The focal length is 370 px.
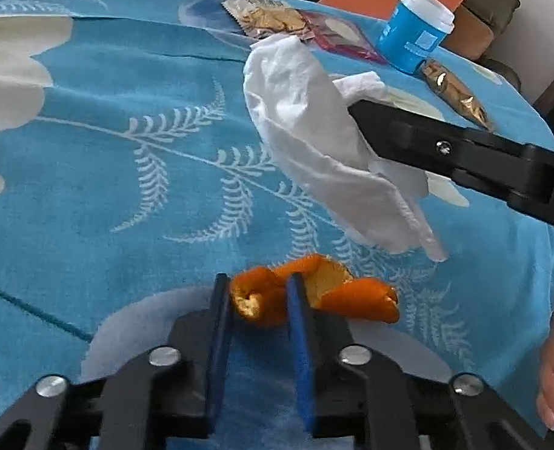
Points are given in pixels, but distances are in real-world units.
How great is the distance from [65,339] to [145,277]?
3.5 cm

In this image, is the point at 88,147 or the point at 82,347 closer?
the point at 82,347

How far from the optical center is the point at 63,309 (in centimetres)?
10.2

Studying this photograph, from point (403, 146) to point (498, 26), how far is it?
1411mm

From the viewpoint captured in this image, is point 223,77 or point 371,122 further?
point 223,77

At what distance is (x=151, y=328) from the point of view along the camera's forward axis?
0.367ft

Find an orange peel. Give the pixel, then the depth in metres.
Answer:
(340, 291), 0.133 metres

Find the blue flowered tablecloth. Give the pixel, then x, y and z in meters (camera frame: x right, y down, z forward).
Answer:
(13, 192), at (-0.096, -0.010, 0.112)

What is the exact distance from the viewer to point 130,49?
18.1cm

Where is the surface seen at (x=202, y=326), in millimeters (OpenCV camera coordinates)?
(-19, 26, 92)

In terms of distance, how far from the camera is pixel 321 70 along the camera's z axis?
0.384ft

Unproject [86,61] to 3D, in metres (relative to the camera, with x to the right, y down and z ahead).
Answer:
(-0.099, -0.083, 0.162)

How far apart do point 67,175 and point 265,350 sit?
0.319 ft

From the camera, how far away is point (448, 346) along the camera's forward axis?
0.159 m

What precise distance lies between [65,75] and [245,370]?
0.512 feet

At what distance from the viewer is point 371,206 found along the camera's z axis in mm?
130

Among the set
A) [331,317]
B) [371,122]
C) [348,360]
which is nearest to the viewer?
[348,360]

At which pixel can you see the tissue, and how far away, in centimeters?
(316, 137), 11.9 centimeters

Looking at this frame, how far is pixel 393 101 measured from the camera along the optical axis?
0.888ft

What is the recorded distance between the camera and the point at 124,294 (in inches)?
4.48
